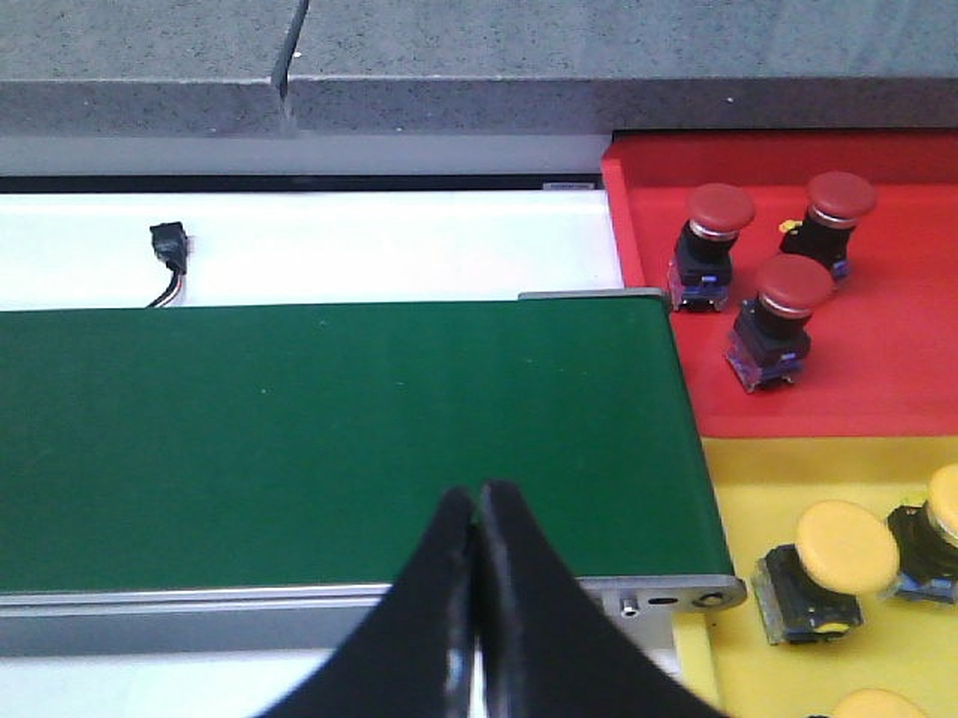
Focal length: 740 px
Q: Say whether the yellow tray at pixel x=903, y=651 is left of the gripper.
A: No
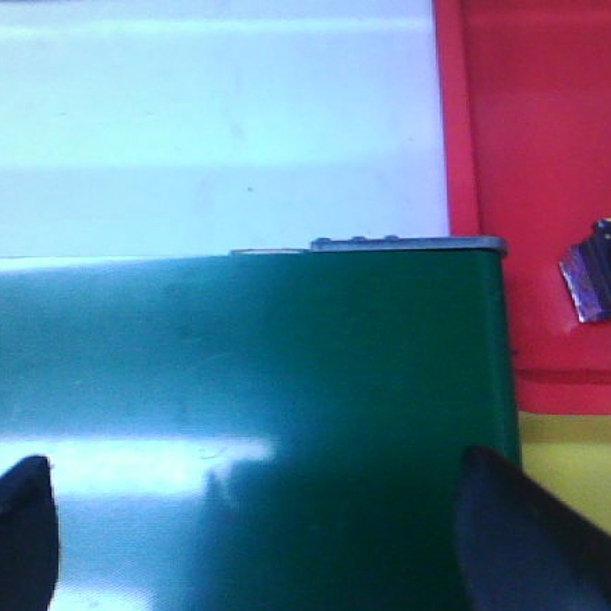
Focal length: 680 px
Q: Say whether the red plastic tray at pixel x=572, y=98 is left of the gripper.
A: No
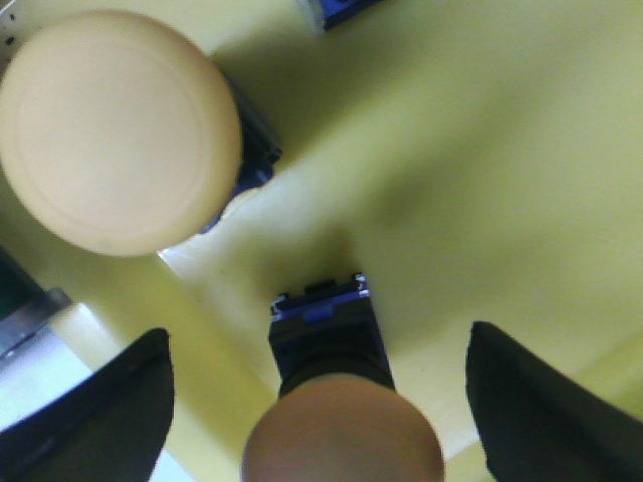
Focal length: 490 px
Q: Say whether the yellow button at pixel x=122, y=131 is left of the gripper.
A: Yes
